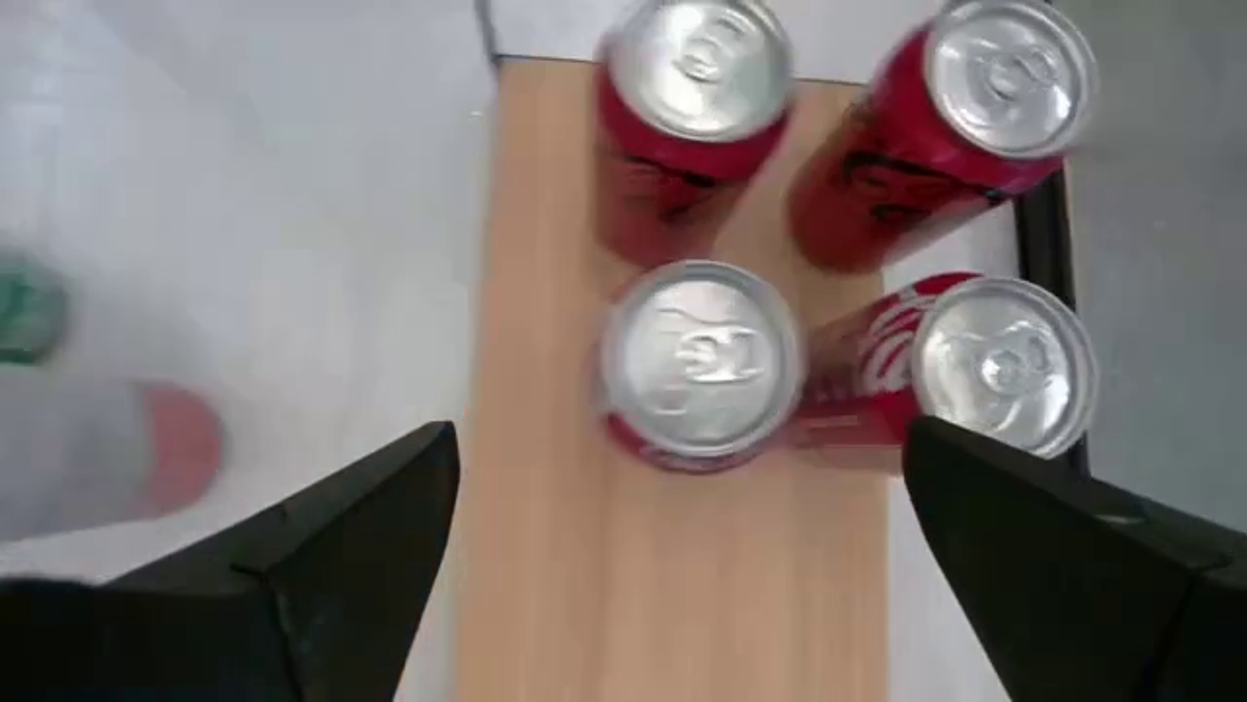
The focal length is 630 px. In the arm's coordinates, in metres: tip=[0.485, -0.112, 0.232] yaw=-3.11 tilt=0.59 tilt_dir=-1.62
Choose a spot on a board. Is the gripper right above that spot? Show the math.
Board: at (682, 564)
Where the gripper would land: (625, 483)
Offset right in the picture ≈ 0.026 m
Offset up in the picture ≈ -0.036 m
Picture right, in the arm's axes = (cos(yaw), sin(yaw)) = (cos(-3.11), sin(-3.11)) = (-1.000, -0.032)
Picture up, in the arm's axes = (-sin(yaw), cos(yaw)) = (0.032, -1.000)
Move = offset right × picture right + offset up × picture up = 0.026 × (-1.000, -0.032) + (-0.036) × (0.032, -1.000) = (-0.027, 0.035) m
Goal = tip + move = (0.485, -0.112) + (-0.027, 0.035) = (0.458, -0.077) m
Distance to move = √((-0.027)² + 0.035²) = 0.044 m
Lined up (within 0.02 m)? 0.044 ≥ 0.02, so no
